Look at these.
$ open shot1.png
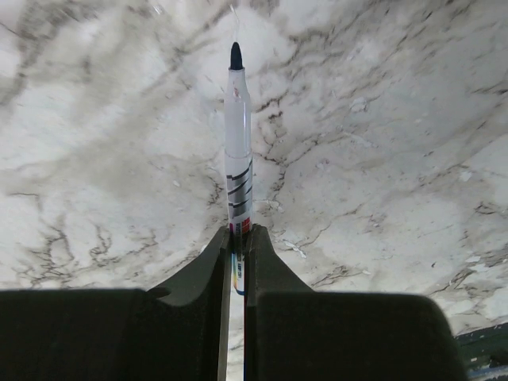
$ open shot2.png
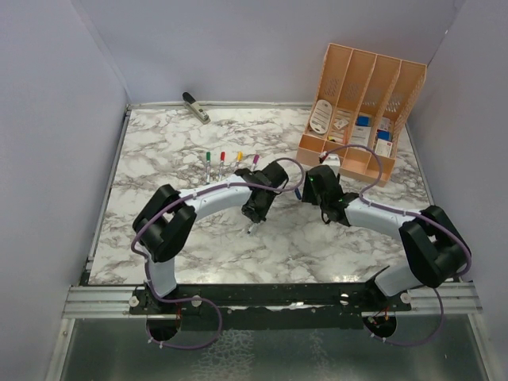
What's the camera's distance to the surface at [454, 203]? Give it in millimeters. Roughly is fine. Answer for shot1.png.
172 mm

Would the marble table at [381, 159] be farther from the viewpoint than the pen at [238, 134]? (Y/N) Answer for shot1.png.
Y

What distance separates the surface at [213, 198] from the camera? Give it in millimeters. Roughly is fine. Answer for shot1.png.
171 mm

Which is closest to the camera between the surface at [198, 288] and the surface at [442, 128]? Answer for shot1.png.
the surface at [198, 288]

